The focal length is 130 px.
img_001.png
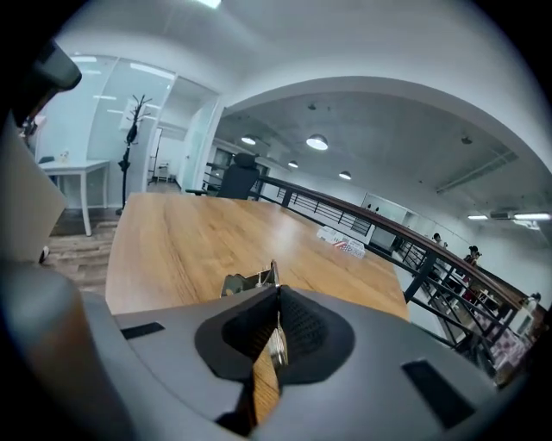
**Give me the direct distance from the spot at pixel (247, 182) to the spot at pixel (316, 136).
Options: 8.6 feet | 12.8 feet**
8.6 feet

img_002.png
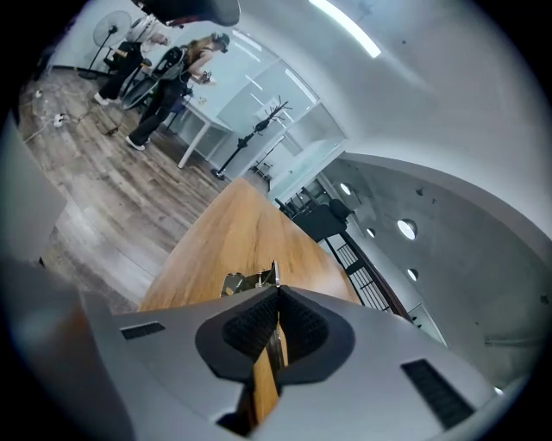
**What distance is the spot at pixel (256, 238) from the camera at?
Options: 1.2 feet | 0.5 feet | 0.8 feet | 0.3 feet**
1.2 feet

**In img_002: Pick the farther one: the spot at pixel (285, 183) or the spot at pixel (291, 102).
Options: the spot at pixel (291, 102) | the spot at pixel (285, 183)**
the spot at pixel (285, 183)

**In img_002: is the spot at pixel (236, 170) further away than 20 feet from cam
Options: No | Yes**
No

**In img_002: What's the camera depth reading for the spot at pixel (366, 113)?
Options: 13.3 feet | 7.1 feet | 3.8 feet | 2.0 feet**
7.1 feet

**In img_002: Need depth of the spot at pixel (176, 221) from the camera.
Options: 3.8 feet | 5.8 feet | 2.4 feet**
3.8 feet

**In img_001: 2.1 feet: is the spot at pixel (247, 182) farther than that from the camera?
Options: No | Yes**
Yes

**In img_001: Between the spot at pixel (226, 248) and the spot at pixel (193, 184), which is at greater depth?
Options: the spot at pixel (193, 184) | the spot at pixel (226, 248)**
the spot at pixel (193, 184)

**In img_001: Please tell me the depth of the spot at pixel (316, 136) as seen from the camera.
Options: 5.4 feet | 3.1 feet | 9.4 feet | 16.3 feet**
9.4 feet

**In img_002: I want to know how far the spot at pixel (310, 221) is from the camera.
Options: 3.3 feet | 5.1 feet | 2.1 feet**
5.1 feet

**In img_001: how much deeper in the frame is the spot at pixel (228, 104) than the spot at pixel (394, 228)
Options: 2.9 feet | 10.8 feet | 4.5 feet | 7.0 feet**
4.5 feet

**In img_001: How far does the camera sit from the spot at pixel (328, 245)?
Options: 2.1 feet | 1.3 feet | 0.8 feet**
2.1 feet

